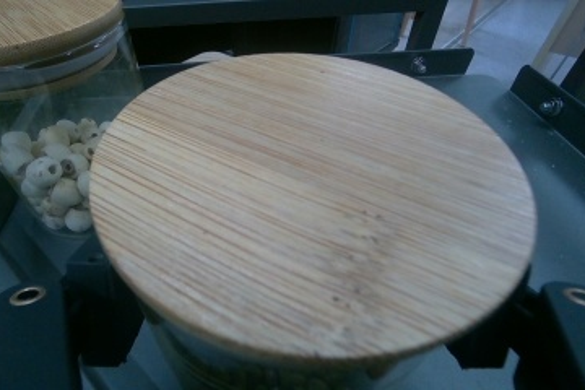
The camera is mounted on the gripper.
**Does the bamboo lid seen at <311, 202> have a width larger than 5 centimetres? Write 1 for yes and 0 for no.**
1

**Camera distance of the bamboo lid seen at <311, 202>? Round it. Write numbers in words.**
seven centimetres

